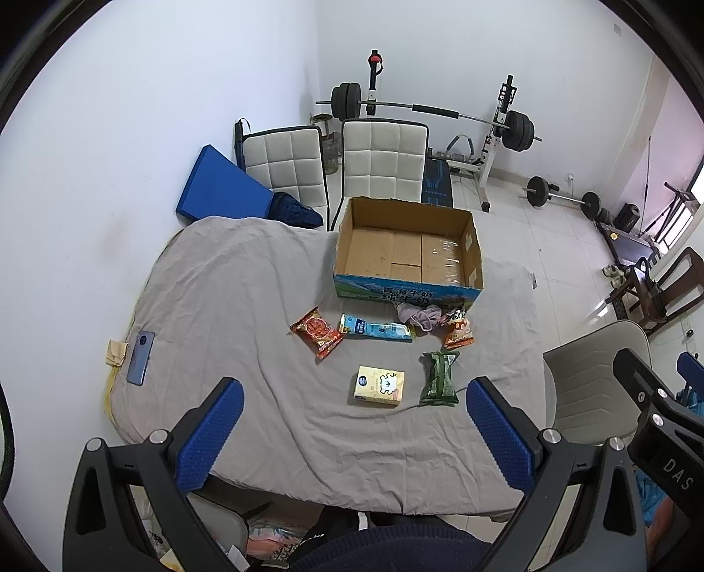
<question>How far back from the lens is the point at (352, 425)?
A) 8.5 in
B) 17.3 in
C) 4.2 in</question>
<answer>B</answer>
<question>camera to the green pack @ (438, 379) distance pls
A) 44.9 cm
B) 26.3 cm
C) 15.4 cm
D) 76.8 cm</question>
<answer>A</answer>
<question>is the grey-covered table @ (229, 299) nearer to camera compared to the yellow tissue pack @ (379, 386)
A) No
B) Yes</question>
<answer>A</answer>
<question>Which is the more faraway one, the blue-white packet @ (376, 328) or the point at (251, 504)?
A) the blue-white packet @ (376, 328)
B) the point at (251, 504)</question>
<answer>B</answer>
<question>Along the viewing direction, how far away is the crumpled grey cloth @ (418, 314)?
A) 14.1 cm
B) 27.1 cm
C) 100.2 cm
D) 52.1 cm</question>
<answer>D</answer>
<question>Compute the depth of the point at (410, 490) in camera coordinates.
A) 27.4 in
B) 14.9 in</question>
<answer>B</answer>
